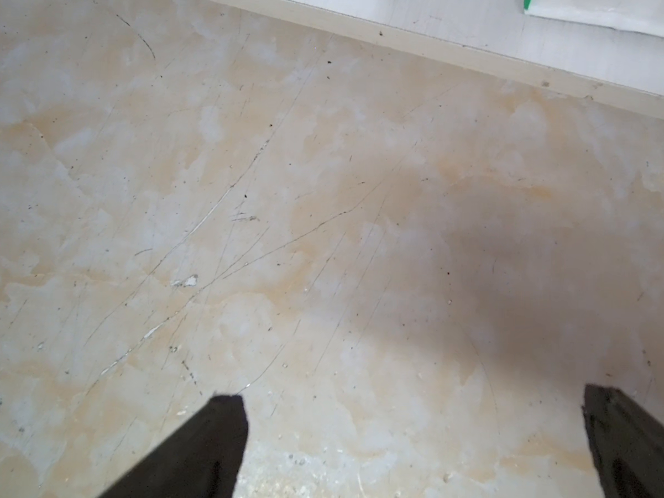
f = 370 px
Question: distance the tabletop @ x=281, y=229 and pixel x=117, y=226
[a] 10 centimeters
[b] 6 centimeters
Answer: [a]

Question: Depth estimate for the tabletop @ x=281, y=229, please.
[a] 10 centimeters
[b] 24 centimeters
[c] 15 centimeters
Answer: [b]

Question: which of pixel x=461, y=250 and pixel x=93, y=192 does the camera see from farther away
[a] pixel x=461, y=250
[b] pixel x=93, y=192
Answer: [b]

Question: Would pixel x=263, y=414 be farther from the viewpoint than pixel x=480, y=440?
[a] Yes
[b] No
Answer: [a]

Question: Which of these is closer to the viewer: pixel x=117, y=226 or pixel x=627, y=475?
[a] pixel x=627, y=475
[b] pixel x=117, y=226
Answer: [a]

Question: How far does the camera sit from pixel x=367, y=446?
[a] 46 centimeters
[b] 31 centimeters
[c] 21 centimeters
[d] 14 centimeters
Answer: [c]

